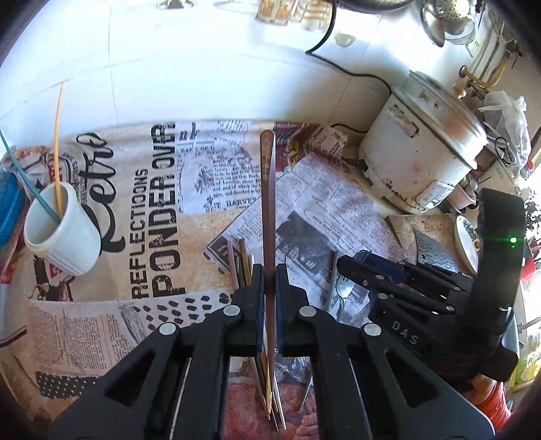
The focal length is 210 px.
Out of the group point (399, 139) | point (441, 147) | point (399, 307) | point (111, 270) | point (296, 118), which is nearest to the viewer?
point (399, 307)

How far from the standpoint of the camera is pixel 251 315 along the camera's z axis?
0.078 meters

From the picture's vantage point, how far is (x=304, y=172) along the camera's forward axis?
0.389 meters

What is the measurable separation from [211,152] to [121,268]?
0.816 ft

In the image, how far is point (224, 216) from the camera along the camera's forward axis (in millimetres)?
290

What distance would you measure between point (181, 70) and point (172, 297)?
0.323 meters

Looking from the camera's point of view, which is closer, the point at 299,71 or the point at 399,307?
the point at 399,307

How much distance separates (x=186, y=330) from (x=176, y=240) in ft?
0.676

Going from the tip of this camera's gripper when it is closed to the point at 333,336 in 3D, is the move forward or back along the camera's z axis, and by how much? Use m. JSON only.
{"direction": "back", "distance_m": 0.066}

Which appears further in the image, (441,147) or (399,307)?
(441,147)

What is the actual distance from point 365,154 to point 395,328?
1.328 ft

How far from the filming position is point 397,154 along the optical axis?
33.4 cm

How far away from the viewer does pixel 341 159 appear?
1.370 feet

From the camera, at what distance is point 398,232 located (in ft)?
1.147

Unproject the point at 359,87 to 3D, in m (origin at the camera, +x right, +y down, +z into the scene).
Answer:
(0.192, -0.284, 0.358)

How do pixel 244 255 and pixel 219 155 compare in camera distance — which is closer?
pixel 244 255

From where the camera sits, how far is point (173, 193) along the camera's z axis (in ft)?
0.949

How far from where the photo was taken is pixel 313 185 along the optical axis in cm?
37.7

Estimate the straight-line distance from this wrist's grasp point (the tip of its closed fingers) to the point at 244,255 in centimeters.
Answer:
13.6

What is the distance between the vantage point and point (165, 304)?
205 mm

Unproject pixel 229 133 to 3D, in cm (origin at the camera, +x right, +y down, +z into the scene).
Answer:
(-7.6, -15.2, 35.0)

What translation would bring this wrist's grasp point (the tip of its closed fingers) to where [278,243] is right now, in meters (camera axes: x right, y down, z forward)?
(0.010, 0.000, 0.158)

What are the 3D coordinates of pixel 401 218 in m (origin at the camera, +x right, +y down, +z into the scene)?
(0.272, 0.001, 0.374)

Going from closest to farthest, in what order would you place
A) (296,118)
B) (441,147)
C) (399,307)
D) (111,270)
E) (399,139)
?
(399,307), (111,270), (441,147), (399,139), (296,118)

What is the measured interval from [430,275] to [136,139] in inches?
17.27

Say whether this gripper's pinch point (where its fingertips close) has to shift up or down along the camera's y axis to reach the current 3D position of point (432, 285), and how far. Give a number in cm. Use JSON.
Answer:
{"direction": "down", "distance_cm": 2.3}

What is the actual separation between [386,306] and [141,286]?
0.252m
